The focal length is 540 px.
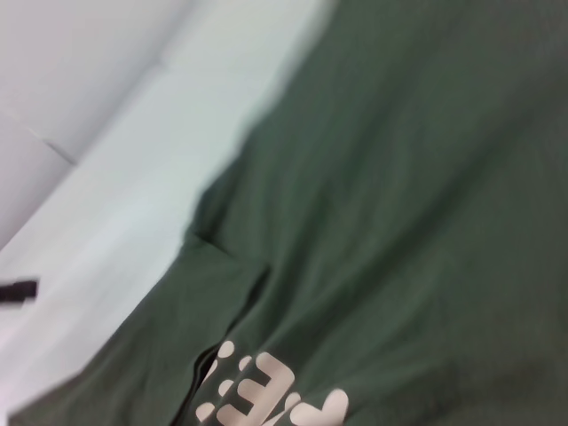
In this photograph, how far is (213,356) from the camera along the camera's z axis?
1.274ft

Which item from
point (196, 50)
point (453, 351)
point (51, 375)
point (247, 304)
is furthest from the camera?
point (196, 50)

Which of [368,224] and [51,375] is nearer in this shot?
[368,224]

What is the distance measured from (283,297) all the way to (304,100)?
0.241m

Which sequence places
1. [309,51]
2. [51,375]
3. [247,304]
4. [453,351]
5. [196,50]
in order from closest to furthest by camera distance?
[453,351], [247,304], [51,375], [309,51], [196,50]

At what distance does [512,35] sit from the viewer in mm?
426

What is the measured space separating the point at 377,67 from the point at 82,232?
41.5 cm

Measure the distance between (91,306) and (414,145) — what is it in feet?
1.176

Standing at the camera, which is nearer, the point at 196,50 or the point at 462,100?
the point at 462,100

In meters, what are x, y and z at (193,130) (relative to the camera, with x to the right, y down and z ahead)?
(-0.121, -0.106, 0.678)

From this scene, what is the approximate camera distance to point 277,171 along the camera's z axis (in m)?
0.508

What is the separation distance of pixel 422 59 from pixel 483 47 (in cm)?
5.5

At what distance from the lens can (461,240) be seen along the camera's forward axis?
342mm

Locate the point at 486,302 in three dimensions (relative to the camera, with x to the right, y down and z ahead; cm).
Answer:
(11.2, 4.9, 30.6)

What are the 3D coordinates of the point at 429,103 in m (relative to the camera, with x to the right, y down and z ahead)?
(0.114, -0.091, 0.439)

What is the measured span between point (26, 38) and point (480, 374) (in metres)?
0.811

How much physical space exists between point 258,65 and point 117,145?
0.259 m

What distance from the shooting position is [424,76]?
1.515 ft

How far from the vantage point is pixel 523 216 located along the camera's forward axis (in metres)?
0.328

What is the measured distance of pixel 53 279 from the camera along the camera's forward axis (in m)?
0.639

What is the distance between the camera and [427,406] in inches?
11.01

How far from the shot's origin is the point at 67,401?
0.427 m

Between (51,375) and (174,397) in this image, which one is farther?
(51,375)
